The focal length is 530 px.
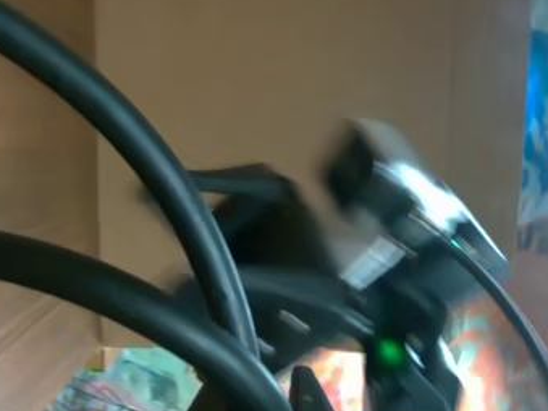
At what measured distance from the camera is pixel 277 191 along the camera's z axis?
283mm

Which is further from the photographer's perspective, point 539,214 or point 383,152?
point 539,214

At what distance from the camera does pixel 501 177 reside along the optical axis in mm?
939

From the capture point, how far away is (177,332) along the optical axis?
0.073 m

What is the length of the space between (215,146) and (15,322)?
44.3 cm

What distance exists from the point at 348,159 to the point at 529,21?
80.2 cm

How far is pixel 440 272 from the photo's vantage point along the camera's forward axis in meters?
0.319

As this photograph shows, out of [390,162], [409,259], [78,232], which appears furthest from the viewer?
[78,232]

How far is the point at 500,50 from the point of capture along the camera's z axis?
2.990 ft

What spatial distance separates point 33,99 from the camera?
71.3cm

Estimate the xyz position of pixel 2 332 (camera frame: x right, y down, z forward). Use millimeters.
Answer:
(-342, 160, 653)

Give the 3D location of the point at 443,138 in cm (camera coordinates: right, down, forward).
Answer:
(30.2, -11.9, 93.6)

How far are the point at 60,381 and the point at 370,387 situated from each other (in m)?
0.661

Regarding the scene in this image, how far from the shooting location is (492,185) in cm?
94.1

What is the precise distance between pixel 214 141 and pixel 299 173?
0.166 metres

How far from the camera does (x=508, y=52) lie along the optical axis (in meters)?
0.911

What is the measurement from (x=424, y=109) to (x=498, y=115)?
0.426ft

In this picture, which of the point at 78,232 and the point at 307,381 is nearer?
the point at 307,381

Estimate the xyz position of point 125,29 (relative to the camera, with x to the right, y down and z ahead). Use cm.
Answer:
(-26.8, -31.7, 93.9)

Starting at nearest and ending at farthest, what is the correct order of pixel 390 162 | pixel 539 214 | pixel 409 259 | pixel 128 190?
pixel 390 162
pixel 409 259
pixel 128 190
pixel 539 214

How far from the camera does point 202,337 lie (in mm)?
74

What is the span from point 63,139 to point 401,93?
0.576 meters

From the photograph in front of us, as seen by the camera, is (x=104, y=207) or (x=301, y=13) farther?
(x=104, y=207)
